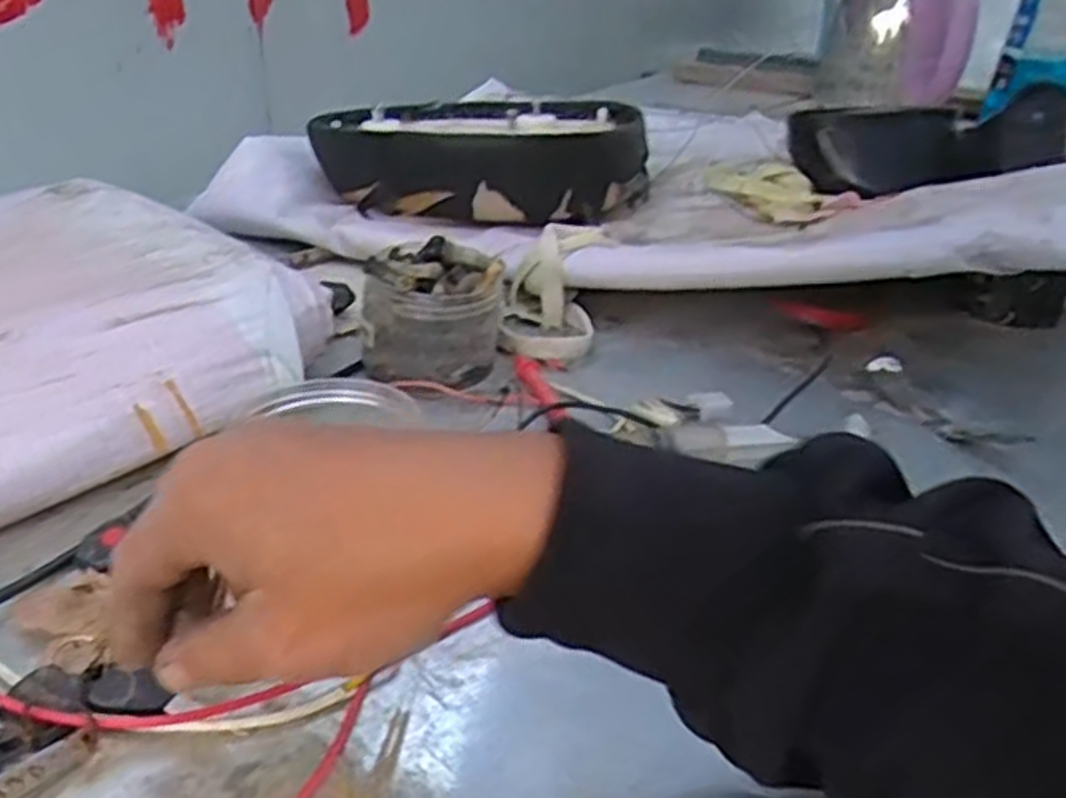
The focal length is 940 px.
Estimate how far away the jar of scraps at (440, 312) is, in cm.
56.6
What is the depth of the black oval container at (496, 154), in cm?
84.7
